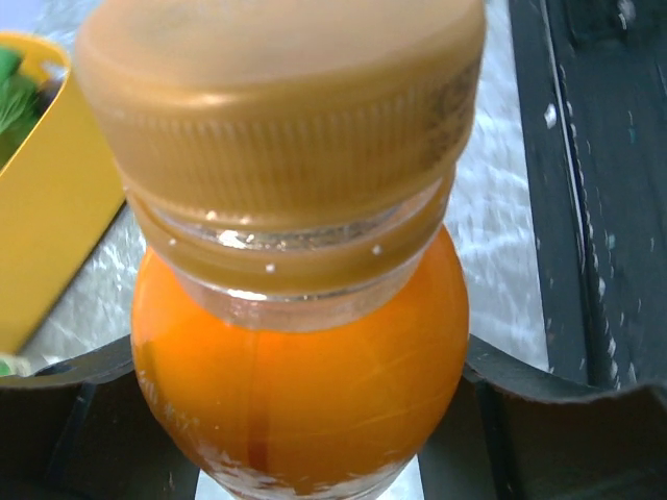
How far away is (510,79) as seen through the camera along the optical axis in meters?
0.336

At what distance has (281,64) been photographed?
0.041 m

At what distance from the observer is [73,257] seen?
392 mm

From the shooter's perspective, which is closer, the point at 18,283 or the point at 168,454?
the point at 168,454

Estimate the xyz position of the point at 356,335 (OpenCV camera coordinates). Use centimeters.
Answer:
(0.4, 1.3, 6.2)

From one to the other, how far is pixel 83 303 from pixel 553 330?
40.7cm

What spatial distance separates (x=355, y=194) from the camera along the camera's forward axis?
0.048 m

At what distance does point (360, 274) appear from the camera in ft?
0.187

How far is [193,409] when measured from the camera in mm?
67

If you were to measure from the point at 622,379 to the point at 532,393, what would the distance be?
8.91 inches

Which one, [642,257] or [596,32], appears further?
[596,32]

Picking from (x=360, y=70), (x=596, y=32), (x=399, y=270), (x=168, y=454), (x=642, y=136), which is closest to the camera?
(x=360, y=70)

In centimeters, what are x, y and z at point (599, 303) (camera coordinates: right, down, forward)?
(17.0, 3.2, 25.7)

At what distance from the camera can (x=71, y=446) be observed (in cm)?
5.9

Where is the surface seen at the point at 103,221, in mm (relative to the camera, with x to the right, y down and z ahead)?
(-228, -31, 403)

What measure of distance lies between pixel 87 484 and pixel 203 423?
19 millimetres

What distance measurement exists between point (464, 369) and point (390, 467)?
0.076ft

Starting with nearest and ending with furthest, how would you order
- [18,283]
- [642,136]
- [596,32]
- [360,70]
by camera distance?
1. [360,70]
2. [642,136]
3. [596,32]
4. [18,283]

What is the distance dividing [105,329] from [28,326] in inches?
3.20

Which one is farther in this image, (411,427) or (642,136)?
(642,136)

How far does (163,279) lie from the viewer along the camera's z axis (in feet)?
0.217

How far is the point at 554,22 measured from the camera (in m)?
0.343

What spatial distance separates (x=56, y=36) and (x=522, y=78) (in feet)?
2.191
